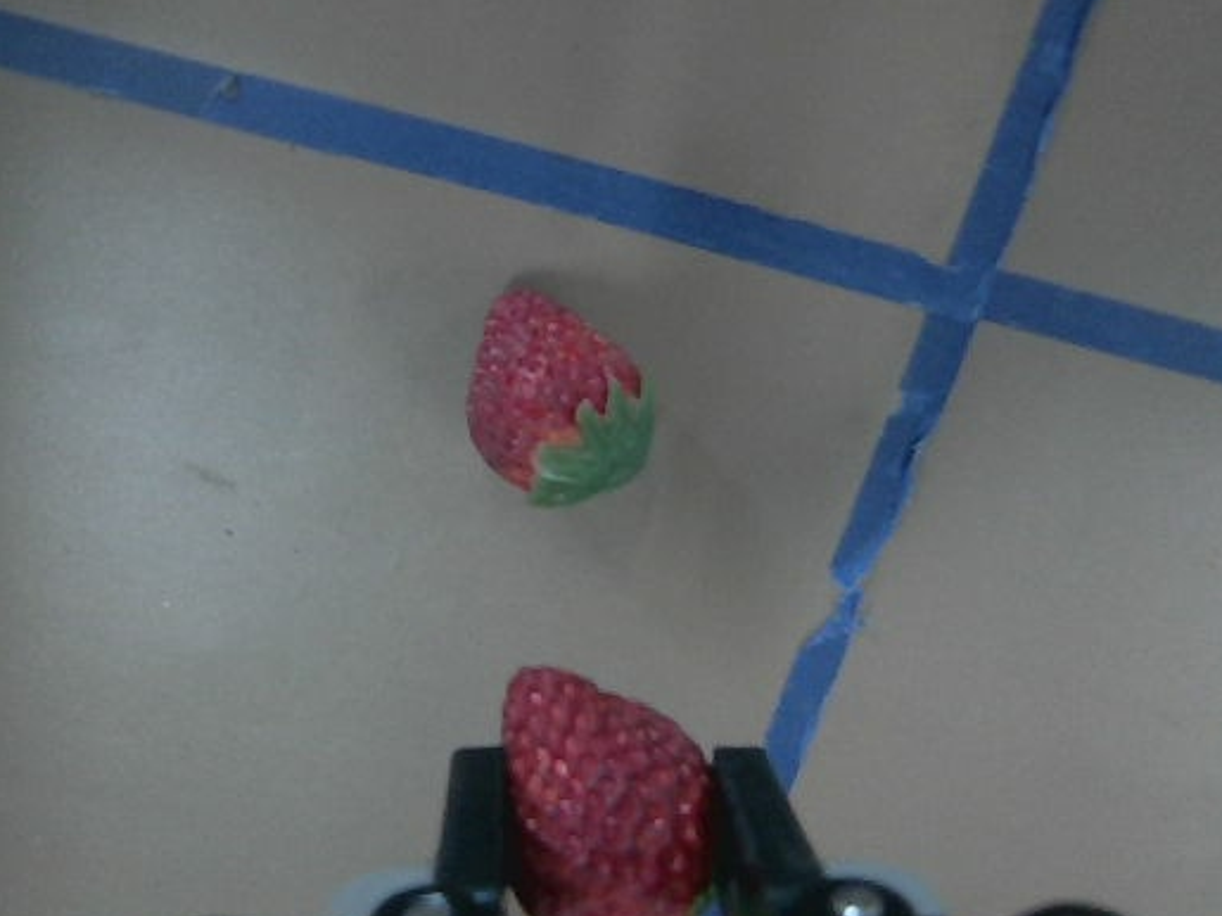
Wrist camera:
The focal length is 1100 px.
Planning a pinch grasp: is the strawberry at pixel [561, 406] narrower than the 2 cm finger gap?
1: Yes
2: No
2
What distance is the strawberry at pixel [561, 406] from the camera at?
1: 37.5 cm
2: 18.0 cm
3: 8.6 cm
4: 78.2 cm
2
